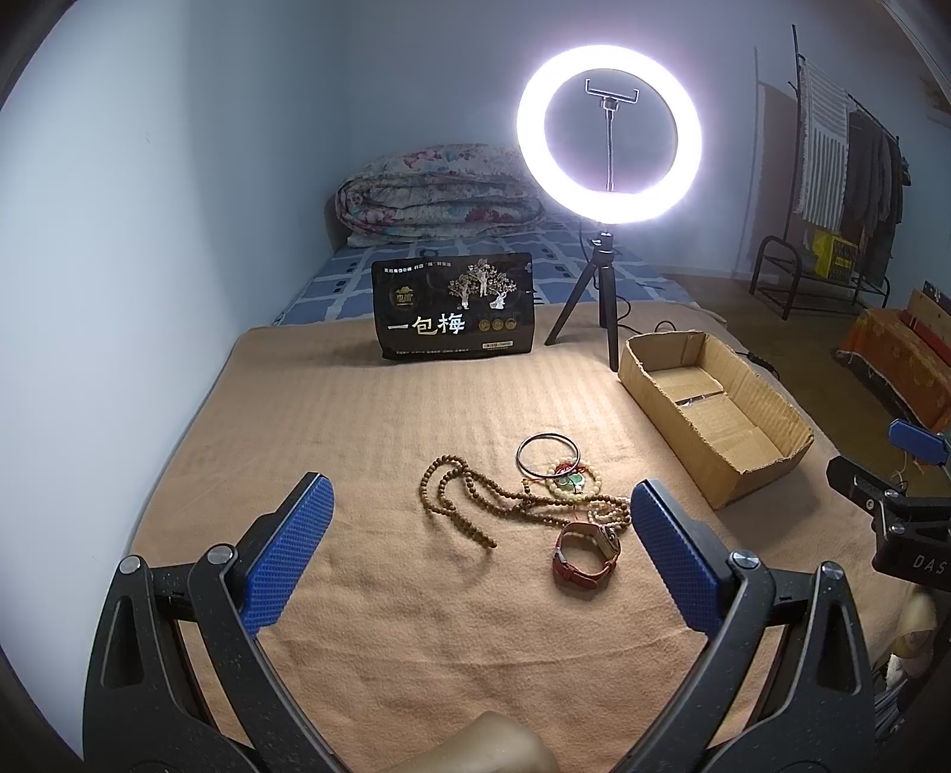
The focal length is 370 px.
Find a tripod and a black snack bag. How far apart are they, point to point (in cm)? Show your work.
Tripod: pixel (602, 248), depth ≈ 49.3 cm
Black snack bag: pixel (437, 307), depth ≈ 52.7 cm
Difference in the image plane ≈ 25.6 cm
Depth difference = 52.7 − 49.3 = 3.4 cm
Total distance = √(difference in the image plane² + depth difference²) = √(25.6² + 3.4²) = 25.8 cm
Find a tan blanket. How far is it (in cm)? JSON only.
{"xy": [404, 632], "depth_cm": 23.6}
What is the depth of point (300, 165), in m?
0.850
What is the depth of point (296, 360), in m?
0.564
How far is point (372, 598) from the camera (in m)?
0.259
